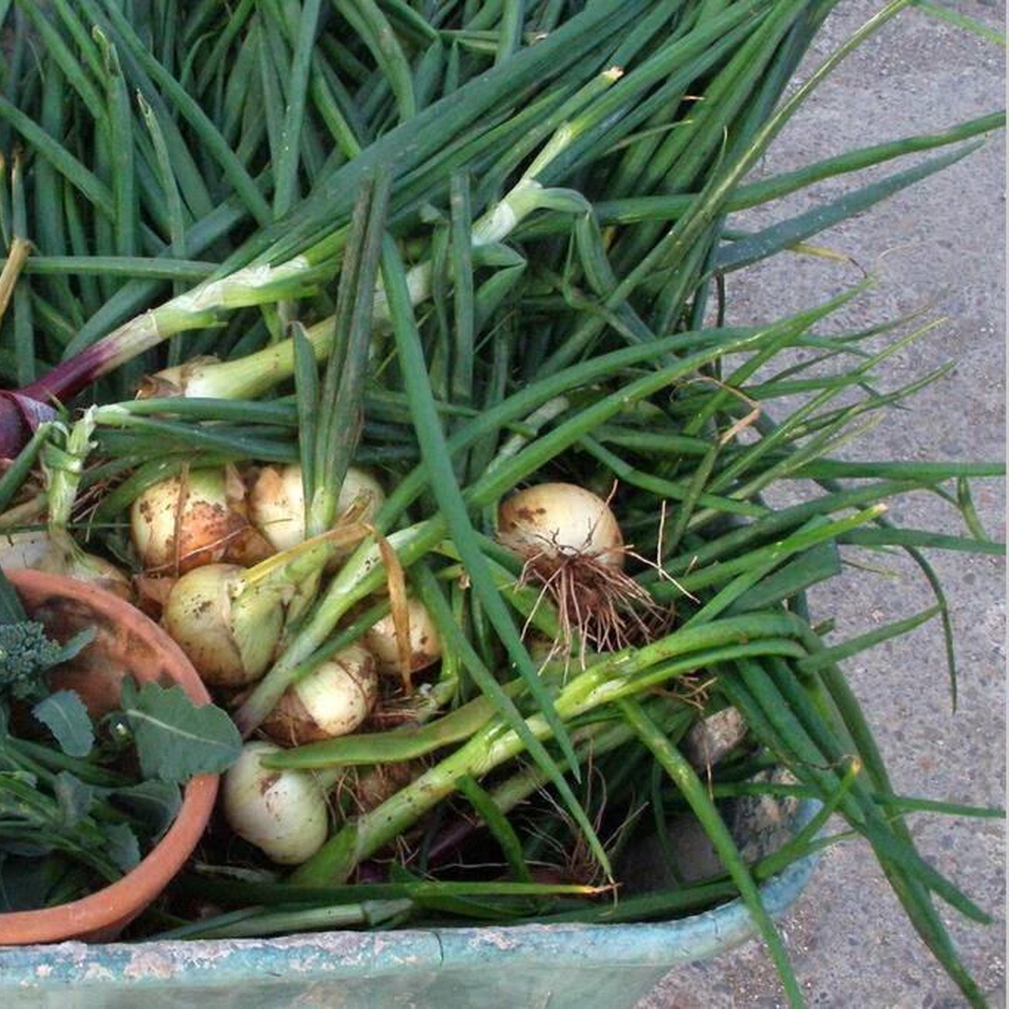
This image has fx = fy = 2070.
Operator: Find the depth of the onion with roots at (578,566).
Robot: 0.945 m
